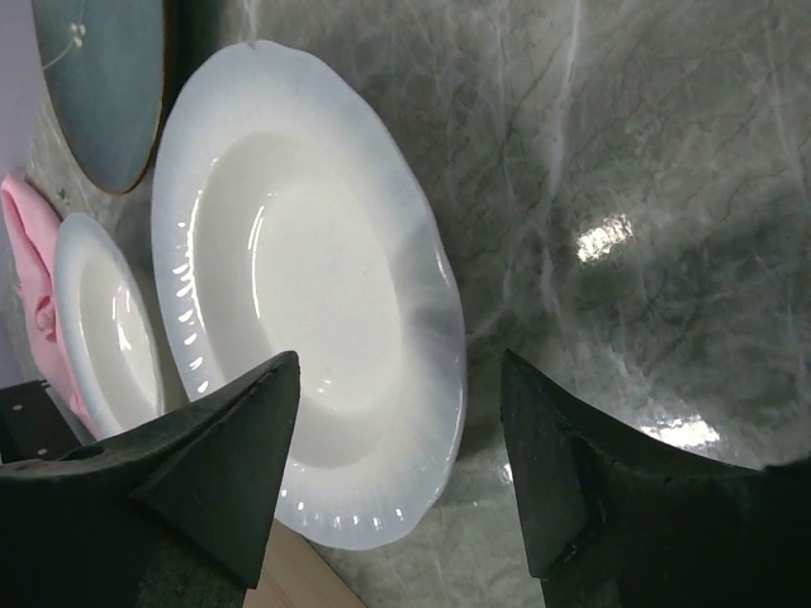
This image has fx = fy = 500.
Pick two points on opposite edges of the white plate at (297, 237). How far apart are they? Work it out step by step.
True span ≈ 19.5 cm
Edges: (224, 50), (388, 541)
Span in the image = √((388 - 224)² + (541 - 50)²) = 518 px
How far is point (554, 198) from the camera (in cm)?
15.9
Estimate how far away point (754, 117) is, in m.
0.12
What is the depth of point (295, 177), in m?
0.22
